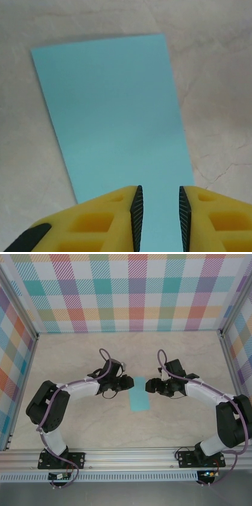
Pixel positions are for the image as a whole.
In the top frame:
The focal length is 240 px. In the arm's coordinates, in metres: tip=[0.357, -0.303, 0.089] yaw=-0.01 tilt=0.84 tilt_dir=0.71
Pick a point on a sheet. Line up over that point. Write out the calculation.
Sheet: at (114, 125)
Going straight down, the gripper lands at: (89, 170)
Gap right in the image ≈ 0.016 m
Gap up in the image ≈ 0.028 m
Image right, in the arm's axes = (cos(yaw), sin(yaw)) = (cos(-0.01), sin(-0.01)) = (1.000, -0.010)
Image up, in the arm's axes = (-sin(yaw), cos(yaw)) = (0.010, 1.000)
Move = gap right × image right + gap up × image up = 0.016 × (1.000, -0.010) + 0.028 × (0.010, 1.000) = (0.016, 0.028) m
Goal = tip + move = (0.357, -0.303) + (0.016, 0.028) = (0.373, -0.275) m
Distance to move = √(0.016² + 0.028²) = 0.032 m
Lined up before the move (within 0.02 m)? 0.032 ≥ 0.02, so no
